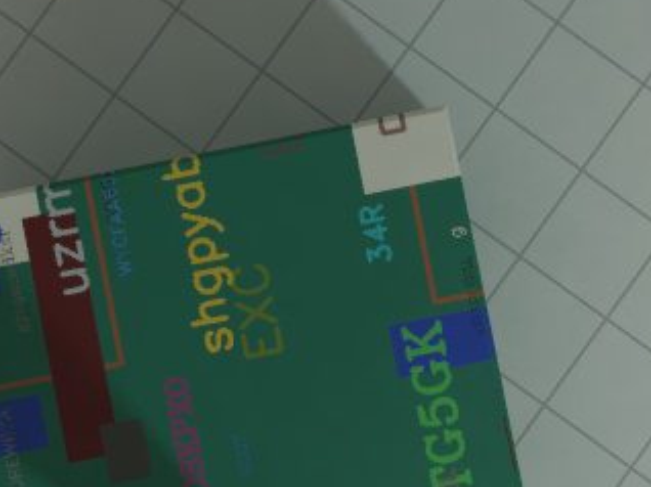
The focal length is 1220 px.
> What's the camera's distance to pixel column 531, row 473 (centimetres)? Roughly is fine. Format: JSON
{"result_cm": 21}
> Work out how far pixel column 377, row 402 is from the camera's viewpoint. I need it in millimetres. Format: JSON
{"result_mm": 170}
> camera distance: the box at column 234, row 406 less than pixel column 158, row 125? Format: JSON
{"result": true}
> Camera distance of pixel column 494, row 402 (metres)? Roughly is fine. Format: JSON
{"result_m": 0.17}
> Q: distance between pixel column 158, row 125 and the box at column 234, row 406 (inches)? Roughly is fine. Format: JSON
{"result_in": 2}
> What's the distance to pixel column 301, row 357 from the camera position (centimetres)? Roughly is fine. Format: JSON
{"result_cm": 17}
